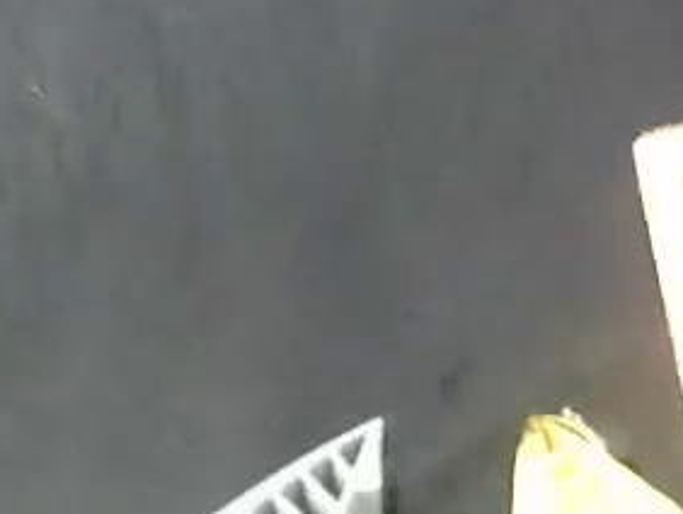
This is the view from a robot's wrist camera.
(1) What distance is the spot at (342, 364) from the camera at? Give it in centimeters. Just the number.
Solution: 30.0
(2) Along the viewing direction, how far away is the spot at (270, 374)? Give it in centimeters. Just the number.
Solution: 30.7
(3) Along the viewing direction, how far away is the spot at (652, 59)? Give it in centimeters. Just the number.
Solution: 28.5
